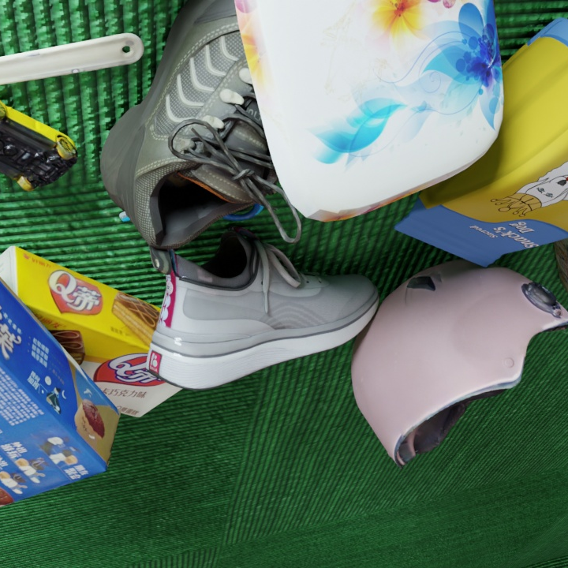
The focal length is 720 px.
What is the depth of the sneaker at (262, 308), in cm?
68.4
